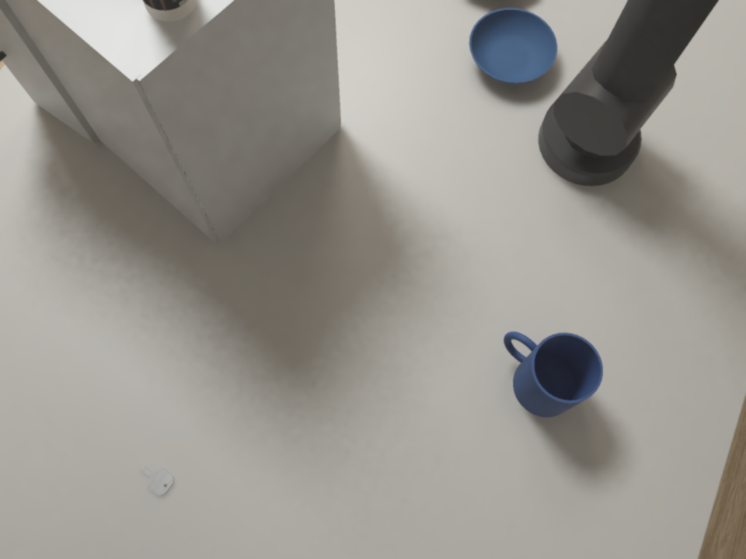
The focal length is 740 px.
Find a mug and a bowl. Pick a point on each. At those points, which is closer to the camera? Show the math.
Mug: at (556, 372), depth ≈ 94.1 cm
Bowl: at (513, 45), depth ≈ 110.0 cm
Comparison: 94.1 < 110.0
Closer: mug
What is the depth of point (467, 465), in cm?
90.7
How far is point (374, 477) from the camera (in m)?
0.900
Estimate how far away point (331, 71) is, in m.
0.912
